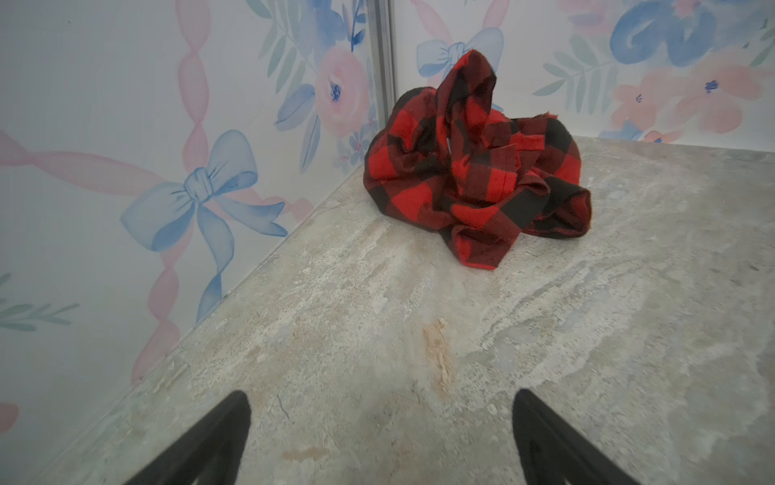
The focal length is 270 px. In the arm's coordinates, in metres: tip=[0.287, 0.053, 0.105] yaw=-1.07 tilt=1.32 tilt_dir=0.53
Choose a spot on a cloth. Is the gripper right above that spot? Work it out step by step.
Cloth: pixel (472, 174)
Spot straight below the gripper: (397, 474)
Error right in the image ~ 0.083 m
Error up in the image ~ 0.194 m
Image right, in the arm's axes = (cos(yaw), sin(yaw)) = (cos(-1.07), sin(-1.07)) = (0.480, -0.877)
Image up, in the arm's axes = (-sin(yaw), cos(yaw)) = (0.877, 0.480)
Move = error right * image right + error up * image up = 0.083 * (0.480, -0.877) + 0.194 * (0.877, 0.480) = (0.210, 0.020) m
New position = tip + move = (0.287, 0.053) + (0.210, 0.020) = (0.497, 0.073) m
Length of the move = sqrt(0.210**2 + 0.020**2) = 0.211 m
Lined up (within 0.02 m)? 0.211 >= 0.02, so no
